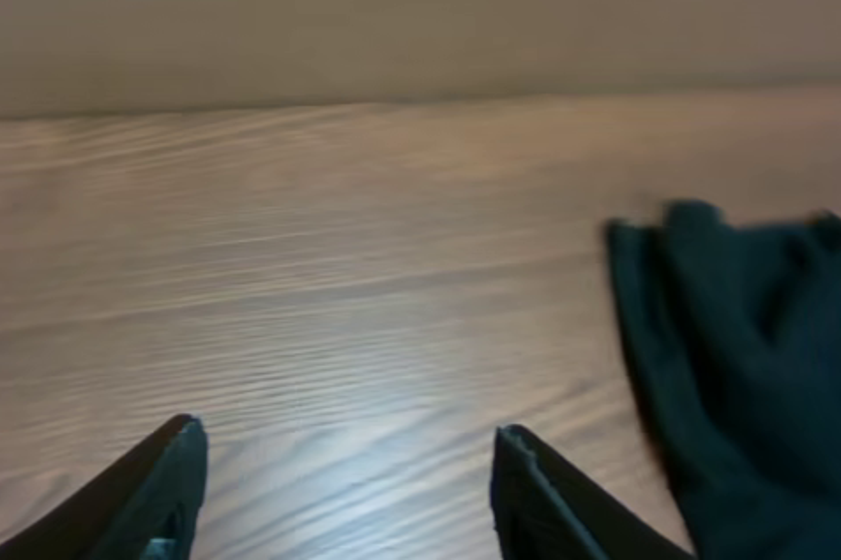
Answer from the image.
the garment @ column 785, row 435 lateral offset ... 28.0 cm to the right
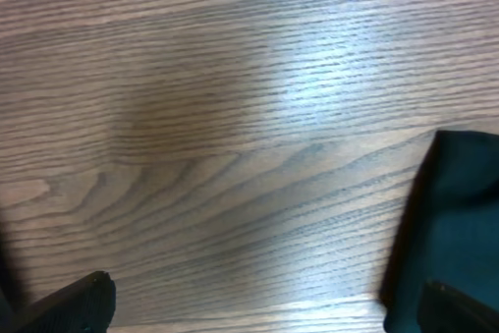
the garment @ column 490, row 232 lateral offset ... 15.8 cm to the right
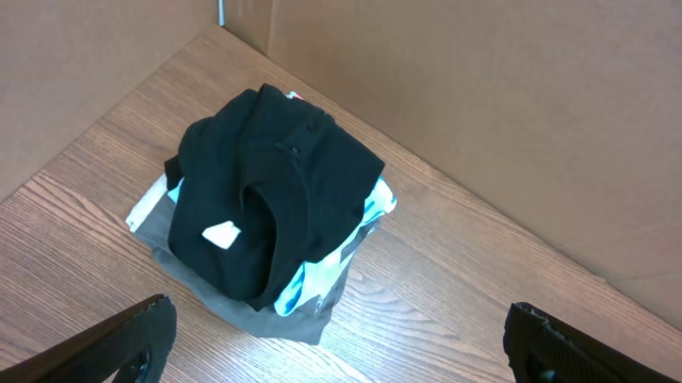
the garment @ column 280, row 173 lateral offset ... 6.1 cm to the left
